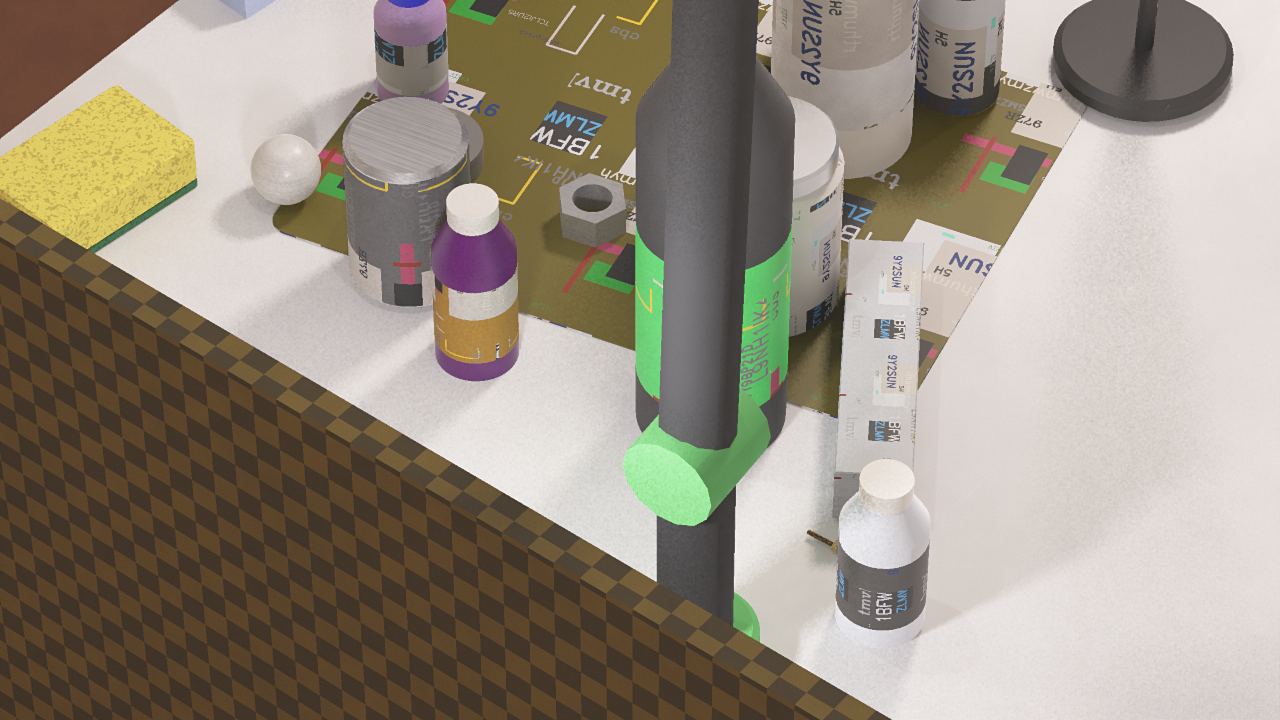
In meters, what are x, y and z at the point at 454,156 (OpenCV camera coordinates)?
(-0.108, -0.119, 2.893)

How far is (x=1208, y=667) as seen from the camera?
2.763 metres

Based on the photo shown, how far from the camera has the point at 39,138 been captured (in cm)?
300.9

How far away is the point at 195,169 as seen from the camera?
302.4 cm

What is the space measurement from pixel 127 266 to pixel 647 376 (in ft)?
1.145

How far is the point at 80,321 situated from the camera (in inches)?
95.98

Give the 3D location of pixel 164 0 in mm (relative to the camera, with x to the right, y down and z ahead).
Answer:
(-413, -313, 4316)

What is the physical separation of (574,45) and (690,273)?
633mm

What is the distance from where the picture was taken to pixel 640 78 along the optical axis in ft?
10.181

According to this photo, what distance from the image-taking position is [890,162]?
119.88 inches

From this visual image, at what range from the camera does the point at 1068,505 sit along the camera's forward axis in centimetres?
285.0

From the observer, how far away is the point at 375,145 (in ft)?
9.509

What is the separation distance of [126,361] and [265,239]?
22.70 inches

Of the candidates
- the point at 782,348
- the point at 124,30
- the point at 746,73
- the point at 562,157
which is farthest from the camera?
the point at 124,30

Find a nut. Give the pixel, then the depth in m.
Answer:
(592,198), 3.014 m

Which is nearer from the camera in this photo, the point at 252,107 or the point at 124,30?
the point at 252,107

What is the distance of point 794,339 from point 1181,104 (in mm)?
309

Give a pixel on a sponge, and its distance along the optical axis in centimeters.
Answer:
[100, 169], 299.0 centimeters

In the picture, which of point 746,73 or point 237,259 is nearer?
point 746,73
